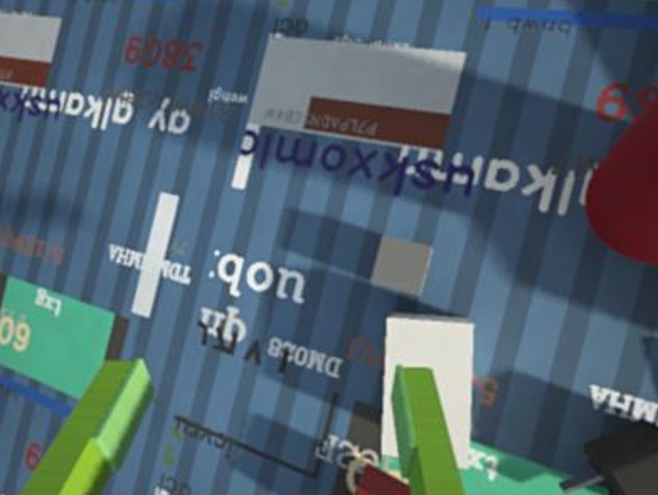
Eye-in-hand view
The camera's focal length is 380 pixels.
[INFO] the block at (401, 265) distance to camera: 16.4 cm
[INFO] the block at (401, 265) distance from the plug at (647, 479): 11.7 cm
[INFO] depth reading for the plug at (647, 479): 13.2 cm
[INFO] point-to-point distance the spot at pixel (0, 261)–the spot at pixel (615, 408): 36.6 cm
[INFO] the spot at pixel (165, 448) farther than the spot at pixel (615, 408) by: 5.4 cm
